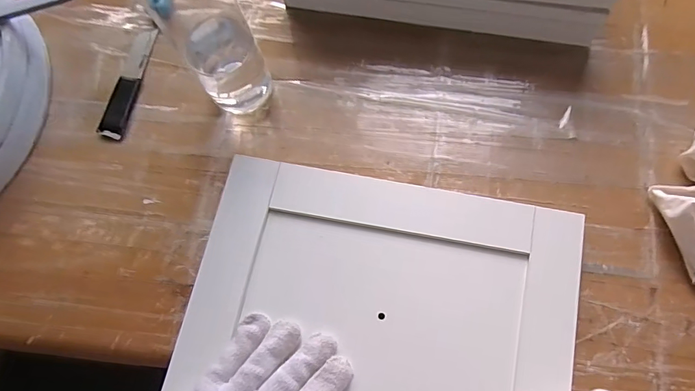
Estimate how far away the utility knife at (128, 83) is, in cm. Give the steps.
Edge pixels: (150, 25), (109, 140)
Actual size across the line of sight ~ 11.0 cm
Apparent size = sqrt((150 - 109)**2 + (140 - 25)**2) = 122 px
Focal length ~ 430 px
Distance from the camera = focal length * actual size / apparent size = 430 * 11.0 / 122 = 38.8 cm
